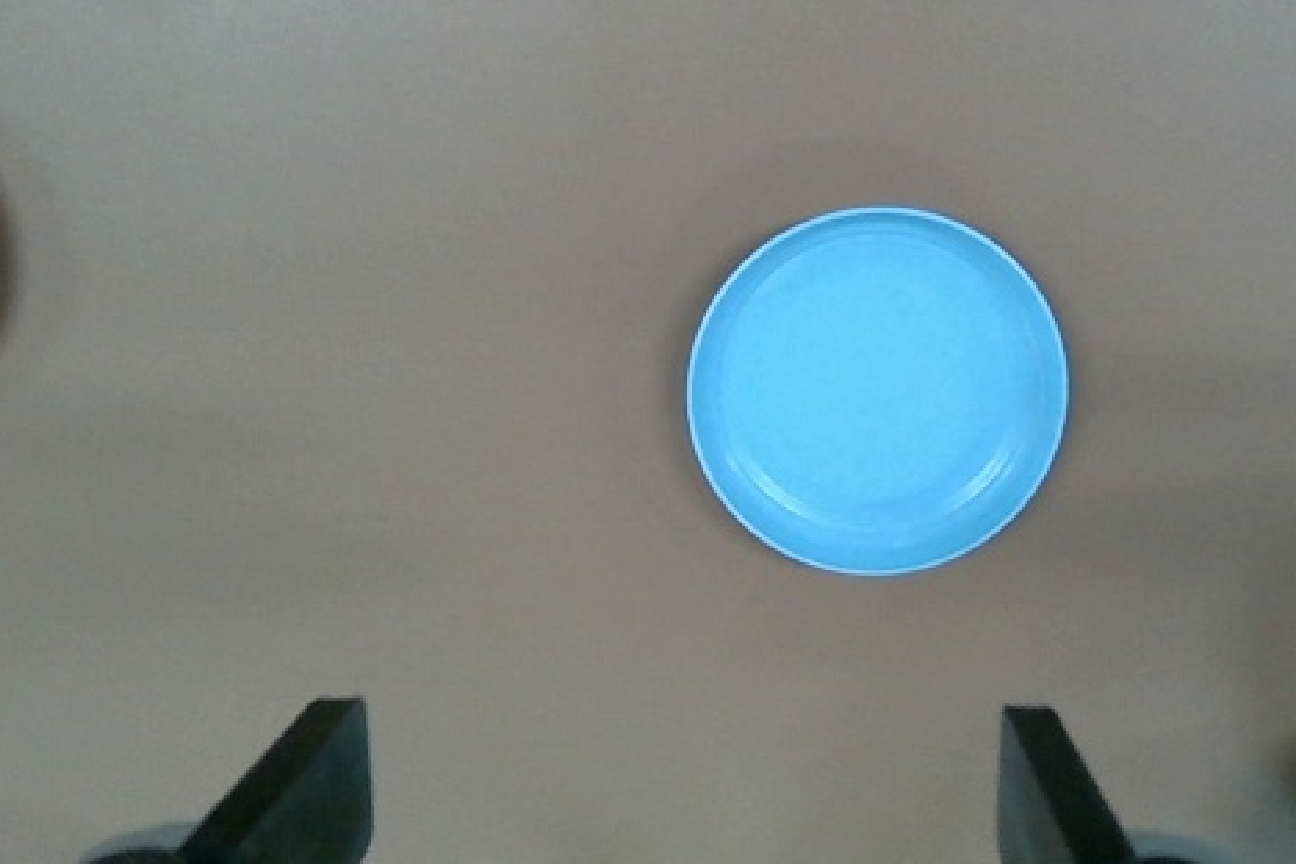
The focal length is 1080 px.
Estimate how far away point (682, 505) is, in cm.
60.1
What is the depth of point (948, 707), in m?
0.625
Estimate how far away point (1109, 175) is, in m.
0.563
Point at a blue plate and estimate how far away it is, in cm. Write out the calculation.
Location: (879, 358)
Endpoints: (688, 391), (1067, 391)
Apparent size = 1067 − 688 = 379 px
Actual size ≈ 20.1 cm
Distance from the camera = focal length × actual size / apparent size = 1080 × 20.1 / 379 = 57.3 cm
